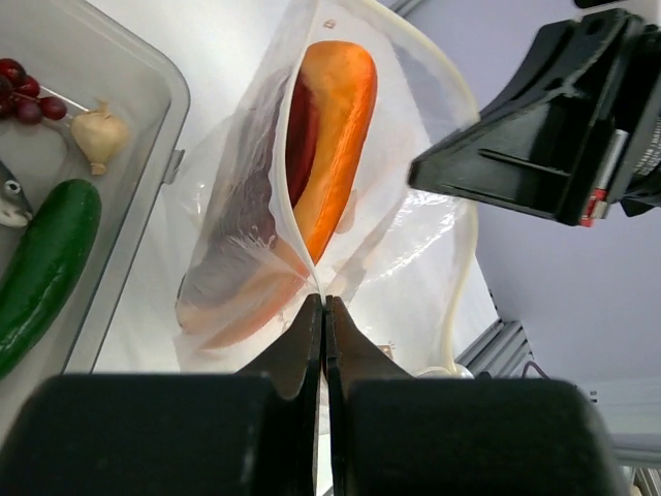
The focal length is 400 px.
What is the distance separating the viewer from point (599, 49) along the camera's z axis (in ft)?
0.61

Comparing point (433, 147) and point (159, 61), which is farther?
point (159, 61)

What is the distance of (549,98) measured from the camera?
0.19 metres

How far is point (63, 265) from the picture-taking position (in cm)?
30.1

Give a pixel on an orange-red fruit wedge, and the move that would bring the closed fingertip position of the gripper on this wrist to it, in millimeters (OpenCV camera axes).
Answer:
(336, 133), offset (4, -69, 20)

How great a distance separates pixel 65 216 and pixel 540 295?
842mm

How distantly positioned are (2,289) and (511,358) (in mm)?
824

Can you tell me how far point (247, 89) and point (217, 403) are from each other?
564mm

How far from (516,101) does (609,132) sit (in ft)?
0.15

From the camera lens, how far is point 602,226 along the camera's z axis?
0.73 metres

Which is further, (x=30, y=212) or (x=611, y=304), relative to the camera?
(x=611, y=304)

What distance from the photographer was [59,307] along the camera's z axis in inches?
11.75

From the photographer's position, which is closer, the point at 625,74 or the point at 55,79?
the point at 625,74

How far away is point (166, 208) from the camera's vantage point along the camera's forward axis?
416mm

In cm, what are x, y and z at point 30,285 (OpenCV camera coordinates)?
(-21.7, 2.4, 28.7)

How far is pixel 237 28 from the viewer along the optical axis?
0.56m

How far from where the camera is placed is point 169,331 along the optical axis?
383 millimetres

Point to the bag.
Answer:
(231,269)

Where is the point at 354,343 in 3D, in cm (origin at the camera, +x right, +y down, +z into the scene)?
(0.5, 2.2, 9.6)
